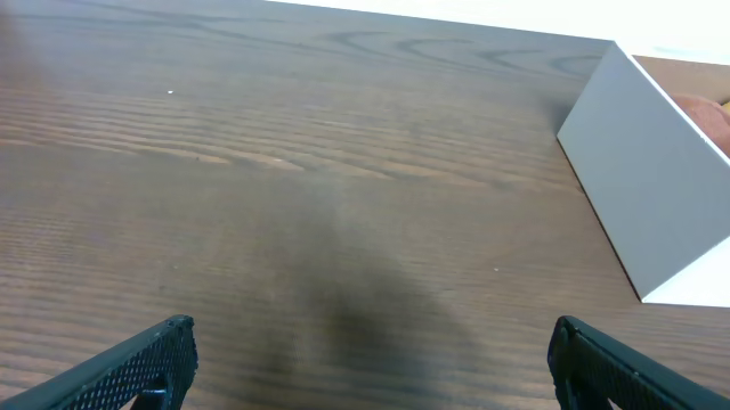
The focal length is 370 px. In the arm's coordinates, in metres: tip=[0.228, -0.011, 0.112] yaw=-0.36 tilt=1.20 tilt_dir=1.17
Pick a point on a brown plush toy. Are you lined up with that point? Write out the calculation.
Brown plush toy: pixel (708, 114)
Where the gripper would land if lowered vertically: below the image
Error right in the image ≈ 0.238 m
Error up in the image ≈ 0.180 m
Image right, in the arm's axes = (cos(yaw), sin(yaw)) = (cos(-0.36), sin(-0.36)) = (0.936, -0.352)
Image up, in the arm's axes = (-sin(yaw), cos(yaw)) = (0.352, 0.936)
Move = error right × image right + error up × image up = 0.238 × (0.936, -0.352) + 0.180 × (0.352, 0.936) = (0.286, 0.085) m
New position = tip + move = (0.228, -0.011) + (0.286, 0.085) = (0.514, 0.074) m
Distance to move = √(0.286² + 0.085²) = 0.298 m
Lined up (within 0.02 m)? 0.298 ≥ 0.02, so no
